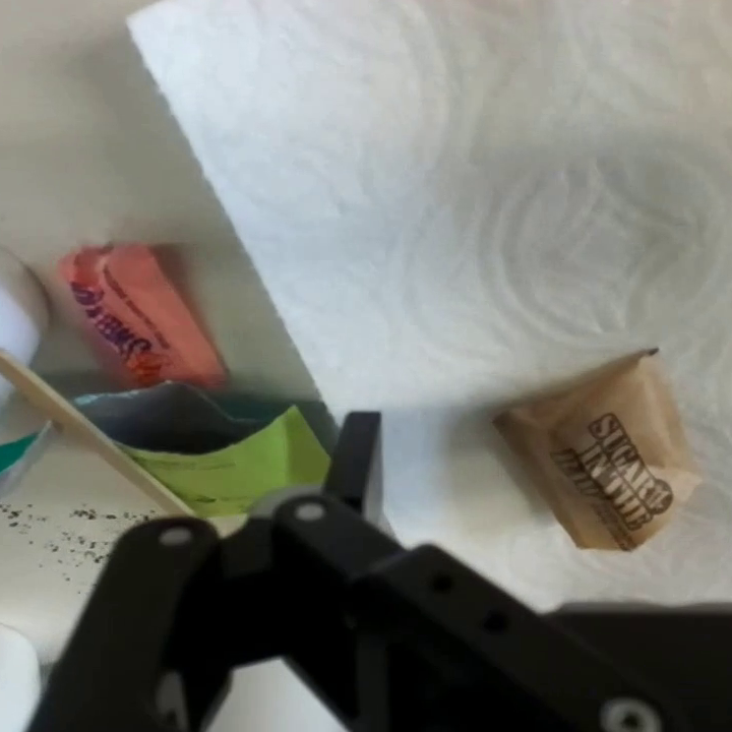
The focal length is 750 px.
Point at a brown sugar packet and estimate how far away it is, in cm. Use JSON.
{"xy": [607, 462], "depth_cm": 19.9}
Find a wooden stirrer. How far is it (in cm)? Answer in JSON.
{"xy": [89, 432], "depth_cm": 17.6}
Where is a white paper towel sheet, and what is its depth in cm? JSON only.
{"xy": [556, 174], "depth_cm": 16.4}
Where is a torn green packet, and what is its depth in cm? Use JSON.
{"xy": [231, 462], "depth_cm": 19.0}
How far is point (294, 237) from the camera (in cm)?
16.2
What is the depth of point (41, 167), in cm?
17.1
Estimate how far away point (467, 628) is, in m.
0.083
